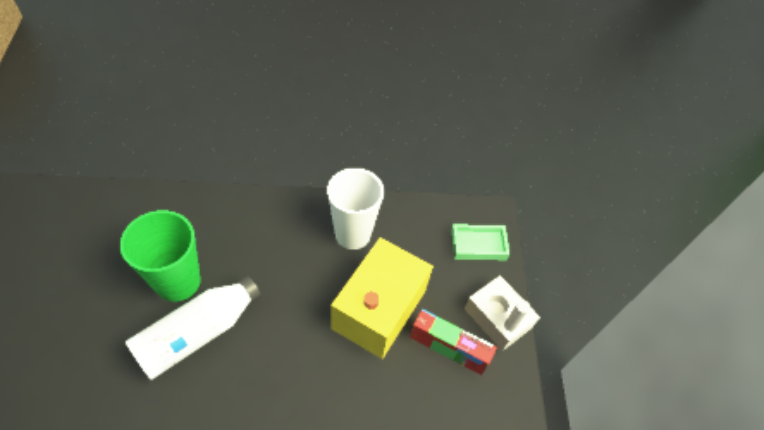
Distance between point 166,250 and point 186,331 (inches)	4.7 inches
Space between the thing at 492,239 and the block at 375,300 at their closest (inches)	2.5 inches
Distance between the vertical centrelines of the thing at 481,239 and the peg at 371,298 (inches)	7.5 inches
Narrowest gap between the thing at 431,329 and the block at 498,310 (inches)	0.8 inches
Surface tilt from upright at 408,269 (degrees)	90°
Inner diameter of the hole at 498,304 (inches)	1.0 inches
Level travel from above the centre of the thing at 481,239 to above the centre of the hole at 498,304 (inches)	4.0 inches
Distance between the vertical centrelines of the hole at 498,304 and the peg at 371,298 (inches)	6.1 inches
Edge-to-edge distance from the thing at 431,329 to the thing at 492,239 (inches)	4.1 inches
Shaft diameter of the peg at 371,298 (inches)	0.7 inches
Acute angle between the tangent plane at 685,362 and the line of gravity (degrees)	0°
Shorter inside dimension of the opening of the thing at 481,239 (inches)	1.4 inches
